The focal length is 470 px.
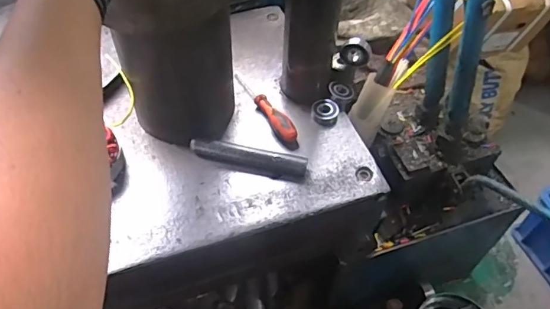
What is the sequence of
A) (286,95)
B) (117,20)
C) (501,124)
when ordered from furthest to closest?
(501,124)
(286,95)
(117,20)

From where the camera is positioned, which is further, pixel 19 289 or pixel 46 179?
pixel 46 179

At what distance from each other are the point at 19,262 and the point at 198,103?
0.375 meters

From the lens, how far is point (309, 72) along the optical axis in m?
0.607

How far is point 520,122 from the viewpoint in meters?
1.212

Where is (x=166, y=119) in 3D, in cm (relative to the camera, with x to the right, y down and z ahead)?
(-13.0, -4.1, 55.1)

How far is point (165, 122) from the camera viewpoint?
1.831 ft

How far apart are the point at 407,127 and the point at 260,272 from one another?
14.69 inches

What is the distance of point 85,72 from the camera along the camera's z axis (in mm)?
282

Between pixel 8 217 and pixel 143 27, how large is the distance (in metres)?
0.280

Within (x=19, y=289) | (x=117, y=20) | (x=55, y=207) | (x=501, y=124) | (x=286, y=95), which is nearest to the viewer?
(x=19, y=289)

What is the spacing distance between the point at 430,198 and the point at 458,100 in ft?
0.641

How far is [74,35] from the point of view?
0.284 meters

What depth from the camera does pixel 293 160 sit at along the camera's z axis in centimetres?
55.2

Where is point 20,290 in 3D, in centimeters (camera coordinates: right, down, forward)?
(-9.6, 5.1, 17.1)

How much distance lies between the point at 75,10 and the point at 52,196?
14.8 centimetres

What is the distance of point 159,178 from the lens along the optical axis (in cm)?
55.9

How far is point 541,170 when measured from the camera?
1155 millimetres

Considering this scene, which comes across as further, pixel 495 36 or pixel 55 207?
pixel 495 36

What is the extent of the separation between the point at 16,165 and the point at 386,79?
55.3 centimetres

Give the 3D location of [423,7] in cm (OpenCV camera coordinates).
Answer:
(19.8, -19.7, 64.7)

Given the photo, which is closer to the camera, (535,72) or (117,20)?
(117,20)

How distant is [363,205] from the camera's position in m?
0.563
